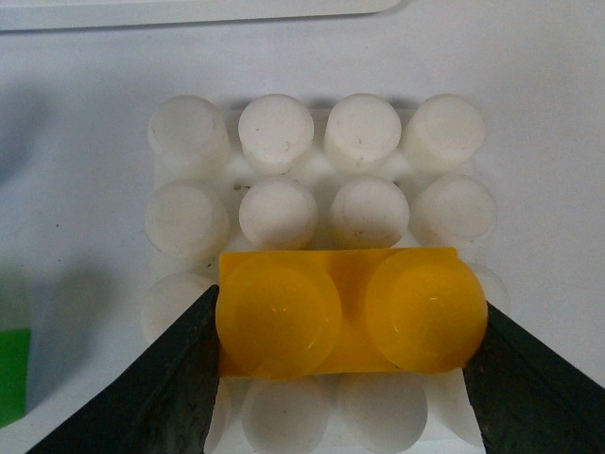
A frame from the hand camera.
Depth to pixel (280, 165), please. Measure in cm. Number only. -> 12.9
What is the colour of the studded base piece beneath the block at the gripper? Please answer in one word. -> White
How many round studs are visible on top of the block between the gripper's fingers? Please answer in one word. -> Two
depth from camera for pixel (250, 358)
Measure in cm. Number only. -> 7.4
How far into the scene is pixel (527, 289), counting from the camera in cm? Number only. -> 15.2
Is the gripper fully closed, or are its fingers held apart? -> The gripper is partly open, with its fingers held apart by the block between them.
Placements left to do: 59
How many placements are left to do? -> 59 placements
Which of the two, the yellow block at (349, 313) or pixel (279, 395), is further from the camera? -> pixel (279, 395)
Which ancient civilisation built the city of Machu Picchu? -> Machu Picchu was built by the Inca civilisation.
